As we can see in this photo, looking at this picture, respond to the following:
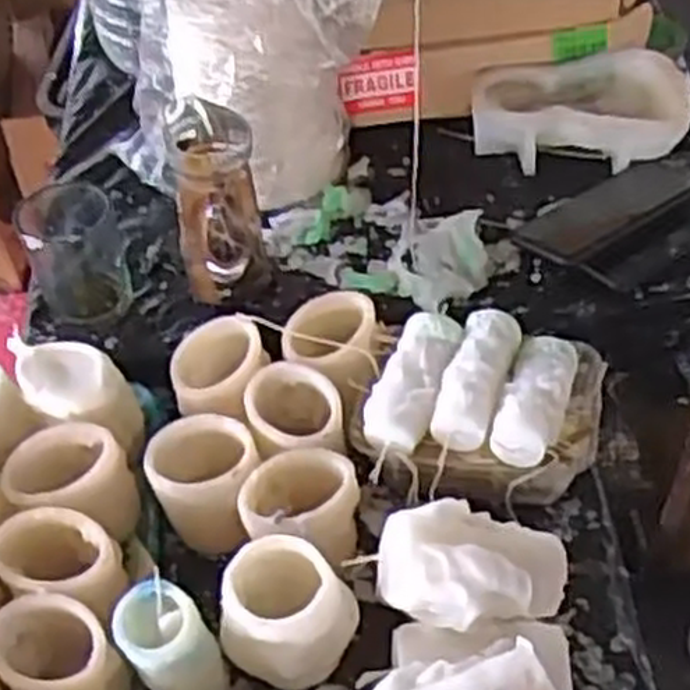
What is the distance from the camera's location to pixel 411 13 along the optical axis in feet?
2.850

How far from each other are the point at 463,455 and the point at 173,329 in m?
0.252

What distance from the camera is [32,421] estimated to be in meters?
0.717

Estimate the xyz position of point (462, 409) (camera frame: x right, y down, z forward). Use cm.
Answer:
(7.6, 4.2, 66.9)

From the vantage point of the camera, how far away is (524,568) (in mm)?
601

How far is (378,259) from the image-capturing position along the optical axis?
836 millimetres

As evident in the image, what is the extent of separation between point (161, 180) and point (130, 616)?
1.362ft

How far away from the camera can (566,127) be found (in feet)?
2.895

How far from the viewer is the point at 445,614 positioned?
597 millimetres

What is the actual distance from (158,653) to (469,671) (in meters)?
0.176

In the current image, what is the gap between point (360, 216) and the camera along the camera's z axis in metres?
0.880

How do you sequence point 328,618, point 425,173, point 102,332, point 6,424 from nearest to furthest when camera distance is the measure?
point 328,618, point 6,424, point 102,332, point 425,173

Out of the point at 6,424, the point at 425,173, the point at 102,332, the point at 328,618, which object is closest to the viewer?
the point at 328,618

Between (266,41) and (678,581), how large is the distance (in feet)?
2.248

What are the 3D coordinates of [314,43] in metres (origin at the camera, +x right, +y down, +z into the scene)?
(-0.023, -0.222, 0.785)

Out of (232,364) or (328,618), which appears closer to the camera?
(328,618)

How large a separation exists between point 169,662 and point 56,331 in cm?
32.2

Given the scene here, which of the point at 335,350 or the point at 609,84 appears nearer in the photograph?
the point at 335,350

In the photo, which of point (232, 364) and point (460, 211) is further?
point (460, 211)

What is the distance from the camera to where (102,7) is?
0.978 metres

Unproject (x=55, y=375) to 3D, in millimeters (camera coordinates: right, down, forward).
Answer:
(-199, 21, 711)

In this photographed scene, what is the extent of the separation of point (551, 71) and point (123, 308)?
0.427m

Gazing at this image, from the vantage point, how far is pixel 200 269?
2.619ft
